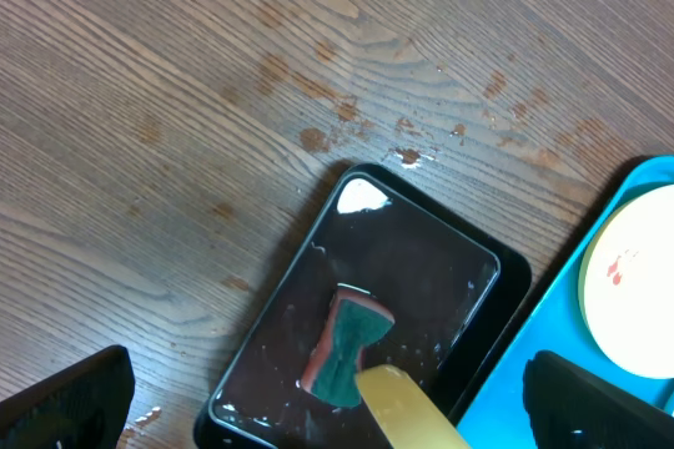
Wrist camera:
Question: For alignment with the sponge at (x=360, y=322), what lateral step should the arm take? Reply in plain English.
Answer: 1.0 in right, roughly.

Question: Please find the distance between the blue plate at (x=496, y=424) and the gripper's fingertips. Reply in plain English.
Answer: About 14.9 in straight-line.

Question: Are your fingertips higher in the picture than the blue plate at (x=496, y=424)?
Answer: Yes.

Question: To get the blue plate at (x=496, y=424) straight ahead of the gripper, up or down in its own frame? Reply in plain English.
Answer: The gripper should go down.

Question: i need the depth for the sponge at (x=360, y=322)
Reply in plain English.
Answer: That's 13.4 in.

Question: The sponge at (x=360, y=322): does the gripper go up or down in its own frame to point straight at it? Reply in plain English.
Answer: You'd move down.

